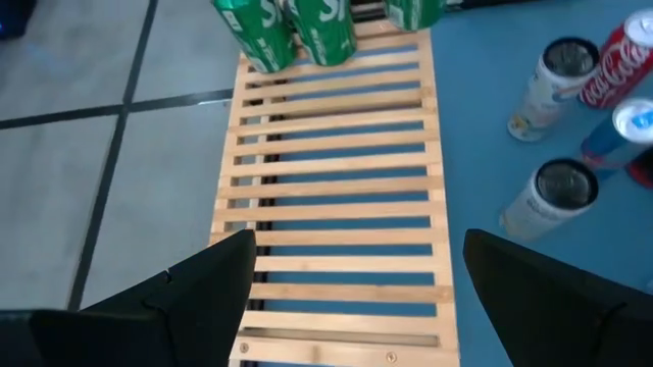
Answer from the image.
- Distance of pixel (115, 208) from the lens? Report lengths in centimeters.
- 159 cm.
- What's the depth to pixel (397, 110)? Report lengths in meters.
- 0.37 m.
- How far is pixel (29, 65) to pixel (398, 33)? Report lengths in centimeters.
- 280 cm.
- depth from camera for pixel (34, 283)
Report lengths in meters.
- 1.55 m.
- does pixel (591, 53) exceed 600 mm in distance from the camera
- No.
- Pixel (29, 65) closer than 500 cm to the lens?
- Yes.
